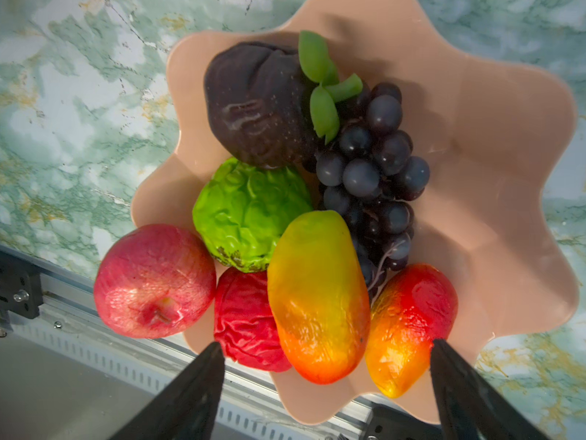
Q1. What's the spacing between the jaw tips and the red strawberry at x=248, y=327 in meters? Tell me briefly.
A1. Distance is 0.064 m.

Q2. What's the spacing between the jaw tips and the green fruit at x=248, y=213 in meters? Tell me briefly.
A2. Distance is 0.073 m.

Q3. What's the spacing between the jaw tips and the pink-red apple at x=152, y=281 in meters? Tell me briefly.
A3. Distance is 0.096 m.

